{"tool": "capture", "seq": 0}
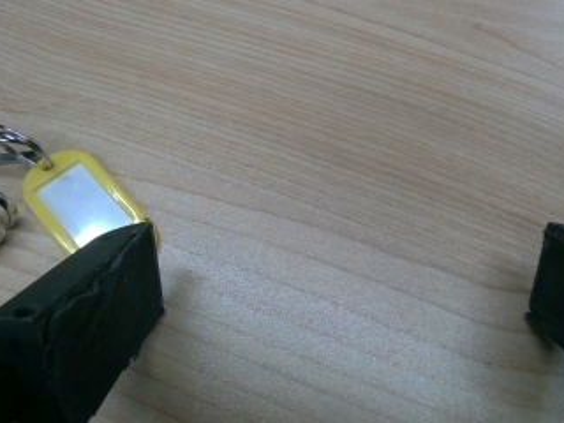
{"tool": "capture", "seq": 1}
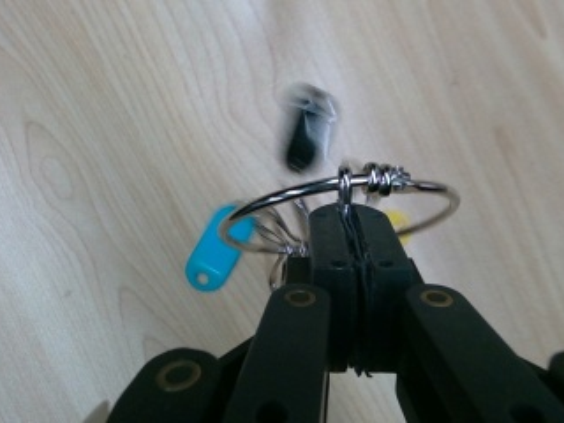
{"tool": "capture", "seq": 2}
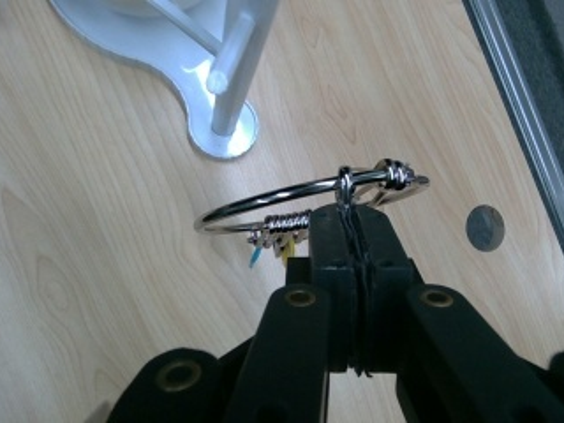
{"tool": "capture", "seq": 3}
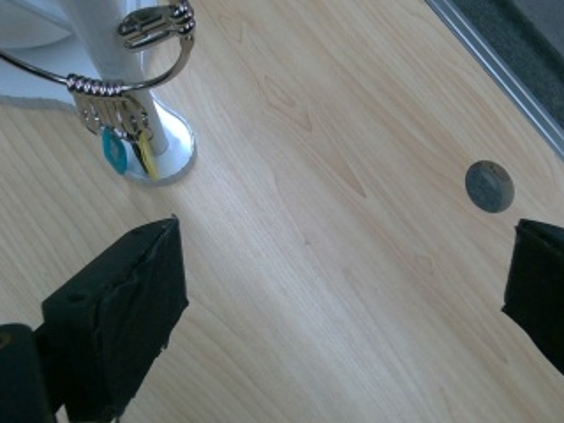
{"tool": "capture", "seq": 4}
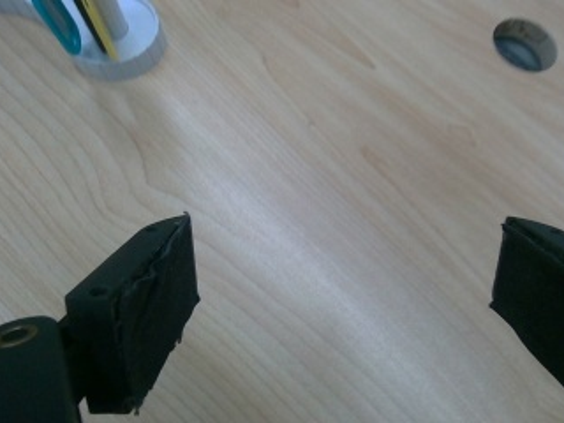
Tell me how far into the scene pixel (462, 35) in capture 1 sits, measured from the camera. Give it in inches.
8.3
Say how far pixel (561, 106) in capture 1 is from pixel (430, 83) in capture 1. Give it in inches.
3.1
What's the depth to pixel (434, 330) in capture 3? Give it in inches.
11.5
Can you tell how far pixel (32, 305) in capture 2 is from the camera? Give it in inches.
11.6
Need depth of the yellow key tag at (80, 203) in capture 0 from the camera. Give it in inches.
4.4
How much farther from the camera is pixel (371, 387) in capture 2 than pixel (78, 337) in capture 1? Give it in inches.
5.9
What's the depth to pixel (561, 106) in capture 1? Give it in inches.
8.3
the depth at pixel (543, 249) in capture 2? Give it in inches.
15.6
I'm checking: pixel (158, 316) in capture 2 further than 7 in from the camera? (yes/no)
yes
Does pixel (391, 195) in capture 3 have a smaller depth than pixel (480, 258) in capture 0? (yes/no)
no
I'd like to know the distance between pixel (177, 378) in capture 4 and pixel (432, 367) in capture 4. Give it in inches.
5.1
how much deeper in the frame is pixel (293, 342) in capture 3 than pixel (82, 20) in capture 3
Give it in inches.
4.9
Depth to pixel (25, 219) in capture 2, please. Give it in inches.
11.8
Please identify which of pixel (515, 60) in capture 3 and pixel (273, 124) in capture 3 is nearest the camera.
pixel (273, 124) in capture 3
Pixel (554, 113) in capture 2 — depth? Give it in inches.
44.0
